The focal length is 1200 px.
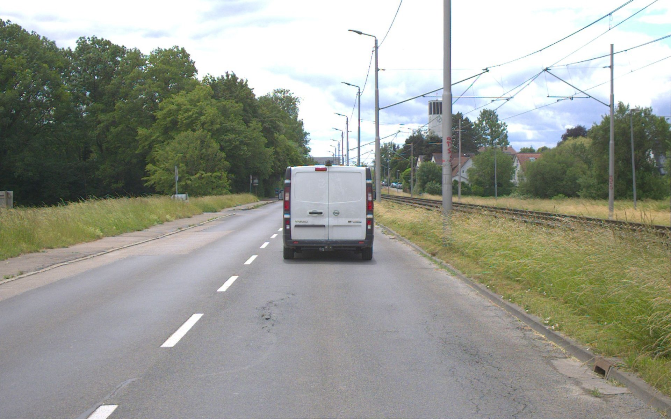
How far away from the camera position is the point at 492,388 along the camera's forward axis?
929 cm

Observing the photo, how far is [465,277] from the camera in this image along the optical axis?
2040 centimetres

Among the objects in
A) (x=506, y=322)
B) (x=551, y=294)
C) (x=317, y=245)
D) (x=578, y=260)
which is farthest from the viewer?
(x=317, y=245)

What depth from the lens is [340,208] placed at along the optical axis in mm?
23298

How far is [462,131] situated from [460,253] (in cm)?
294

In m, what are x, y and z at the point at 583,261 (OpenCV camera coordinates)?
(2.66, 0.59, 12.75)

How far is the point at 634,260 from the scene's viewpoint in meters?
10.9

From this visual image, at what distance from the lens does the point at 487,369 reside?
1029 cm

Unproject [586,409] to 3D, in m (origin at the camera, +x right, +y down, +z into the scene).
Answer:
(1.79, 1.43, 8.43)

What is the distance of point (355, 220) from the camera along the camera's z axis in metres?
23.3

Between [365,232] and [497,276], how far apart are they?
5.03m

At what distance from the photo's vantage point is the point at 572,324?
12.4 m

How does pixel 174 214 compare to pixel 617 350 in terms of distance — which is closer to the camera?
pixel 617 350

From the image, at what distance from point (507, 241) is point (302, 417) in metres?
10.2

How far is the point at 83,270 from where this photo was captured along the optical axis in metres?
22.9

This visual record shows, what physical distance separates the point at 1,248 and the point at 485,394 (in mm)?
17569

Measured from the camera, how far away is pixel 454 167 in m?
26.4

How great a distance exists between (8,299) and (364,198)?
8.33 meters

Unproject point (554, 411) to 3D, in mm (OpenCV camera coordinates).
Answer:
(1541, 1425, 8337)

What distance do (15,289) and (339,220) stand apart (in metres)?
7.01

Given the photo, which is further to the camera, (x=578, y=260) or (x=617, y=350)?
(x=578, y=260)

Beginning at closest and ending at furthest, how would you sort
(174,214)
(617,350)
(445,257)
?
(617,350), (445,257), (174,214)

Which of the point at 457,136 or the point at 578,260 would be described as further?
the point at 457,136
